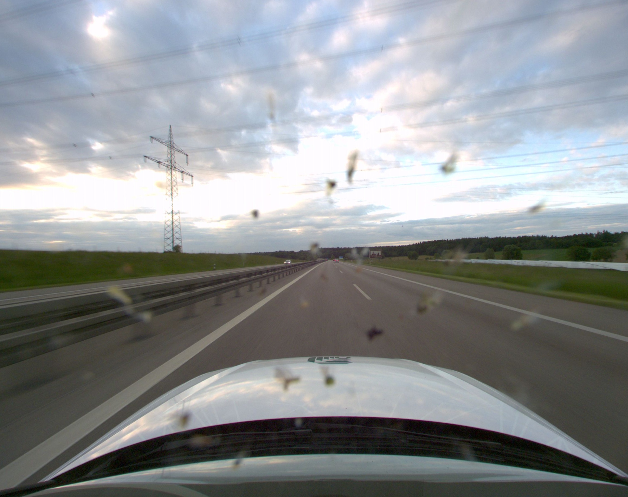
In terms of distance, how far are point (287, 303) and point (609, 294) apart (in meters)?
12.0

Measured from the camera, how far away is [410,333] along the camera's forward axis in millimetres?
5348

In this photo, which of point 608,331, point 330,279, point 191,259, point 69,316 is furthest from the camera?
point 191,259

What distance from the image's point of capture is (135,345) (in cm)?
503

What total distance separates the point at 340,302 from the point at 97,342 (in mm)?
6460

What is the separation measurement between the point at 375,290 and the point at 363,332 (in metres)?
7.02

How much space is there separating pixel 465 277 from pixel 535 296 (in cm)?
814

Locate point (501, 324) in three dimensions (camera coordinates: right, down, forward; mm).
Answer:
(4183, 1678, 5632)

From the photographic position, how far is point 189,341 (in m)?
5.06

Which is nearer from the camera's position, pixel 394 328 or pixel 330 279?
pixel 394 328

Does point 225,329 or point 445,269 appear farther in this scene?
point 445,269

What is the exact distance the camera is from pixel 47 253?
30.0 meters

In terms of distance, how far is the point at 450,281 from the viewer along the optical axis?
1618 cm

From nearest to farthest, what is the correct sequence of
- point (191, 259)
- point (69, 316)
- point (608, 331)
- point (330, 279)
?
point (608, 331)
point (69, 316)
point (330, 279)
point (191, 259)

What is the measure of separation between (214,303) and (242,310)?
269cm

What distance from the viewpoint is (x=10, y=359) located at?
10.2 feet

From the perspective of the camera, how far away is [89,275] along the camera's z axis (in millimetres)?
25248

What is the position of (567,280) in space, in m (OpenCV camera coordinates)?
(11.45, 1.42, 11.30)

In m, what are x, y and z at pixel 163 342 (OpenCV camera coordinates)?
(-2.86, 1.78, 5.10)

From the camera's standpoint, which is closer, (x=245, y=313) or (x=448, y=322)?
(x=448, y=322)

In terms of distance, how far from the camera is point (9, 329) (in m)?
5.43

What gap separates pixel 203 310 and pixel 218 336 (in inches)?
149

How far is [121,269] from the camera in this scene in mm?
29792
